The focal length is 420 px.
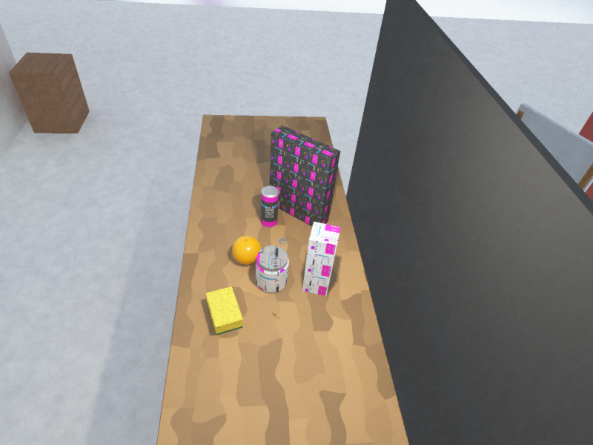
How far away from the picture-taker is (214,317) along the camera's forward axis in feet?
3.402

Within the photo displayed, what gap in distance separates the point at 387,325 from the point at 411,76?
2.891 feet

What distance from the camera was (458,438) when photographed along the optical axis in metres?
1.027

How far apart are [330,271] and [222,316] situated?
0.297m

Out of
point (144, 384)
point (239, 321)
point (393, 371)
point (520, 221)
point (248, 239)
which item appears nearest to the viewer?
point (520, 221)

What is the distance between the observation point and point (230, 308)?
1.060 meters

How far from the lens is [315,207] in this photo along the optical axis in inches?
50.63

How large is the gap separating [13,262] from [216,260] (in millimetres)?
1448

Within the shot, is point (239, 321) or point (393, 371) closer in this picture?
point (239, 321)

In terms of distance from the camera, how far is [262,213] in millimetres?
1296

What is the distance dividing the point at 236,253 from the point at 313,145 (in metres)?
0.376

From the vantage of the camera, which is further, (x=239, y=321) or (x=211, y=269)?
(x=211, y=269)

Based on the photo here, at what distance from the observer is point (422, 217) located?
4.025ft

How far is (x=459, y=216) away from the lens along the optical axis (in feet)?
3.314

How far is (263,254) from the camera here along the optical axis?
3.643 feet

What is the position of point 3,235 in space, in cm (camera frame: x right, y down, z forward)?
(-153.7, 6.8, 218.5)

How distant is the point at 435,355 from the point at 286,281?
46.0 cm

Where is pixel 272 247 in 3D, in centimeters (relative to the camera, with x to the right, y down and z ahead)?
(-6.5, 6.7, 113.0)

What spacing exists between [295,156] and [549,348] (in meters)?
0.780

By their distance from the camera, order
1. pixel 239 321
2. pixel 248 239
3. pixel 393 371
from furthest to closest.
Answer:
pixel 393 371, pixel 248 239, pixel 239 321

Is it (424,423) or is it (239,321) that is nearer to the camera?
(239,321)

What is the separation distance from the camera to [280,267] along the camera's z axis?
1.085 metres

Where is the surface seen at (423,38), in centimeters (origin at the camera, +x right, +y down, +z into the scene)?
(36.9, -53.3, 121.1)
